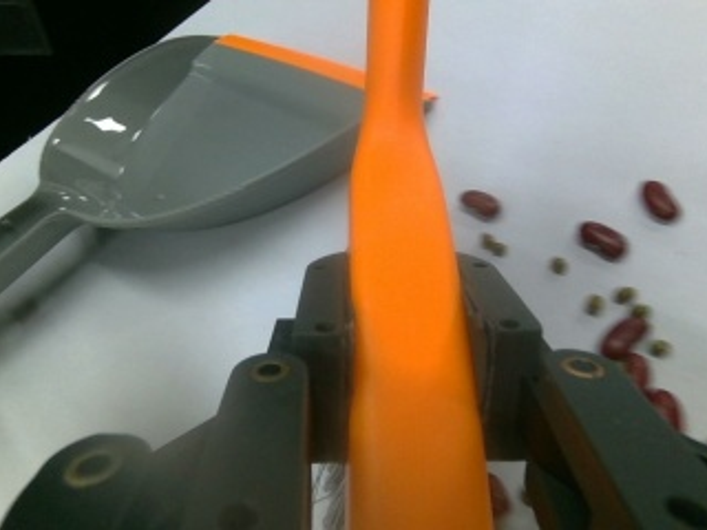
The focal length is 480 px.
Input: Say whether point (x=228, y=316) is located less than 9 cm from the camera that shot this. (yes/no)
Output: No
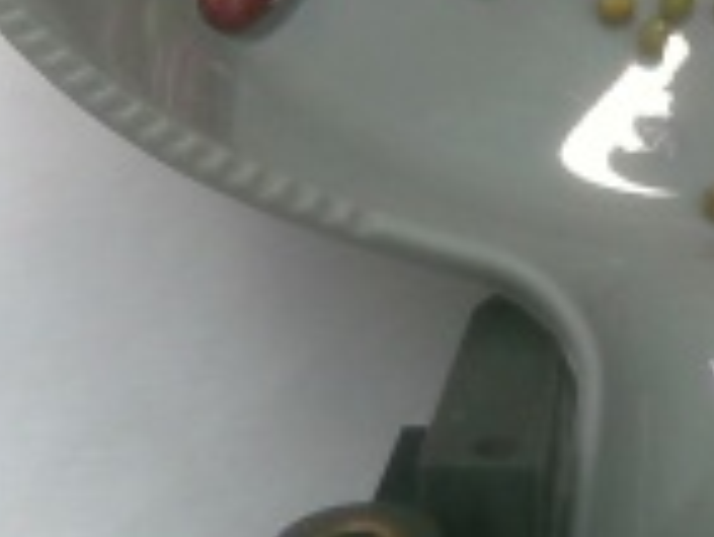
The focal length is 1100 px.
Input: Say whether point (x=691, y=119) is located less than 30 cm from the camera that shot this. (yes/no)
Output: Yes
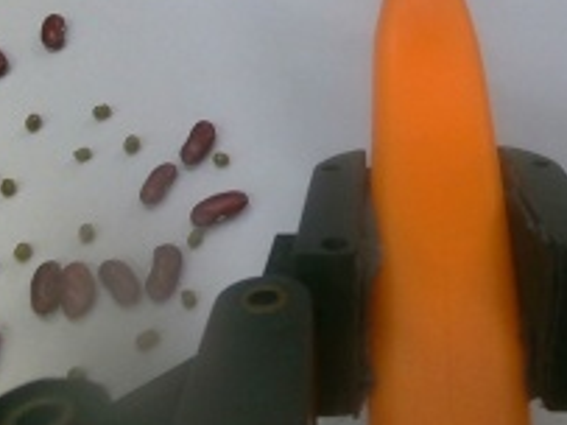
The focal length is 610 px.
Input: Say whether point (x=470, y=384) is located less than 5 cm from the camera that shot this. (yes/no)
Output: No
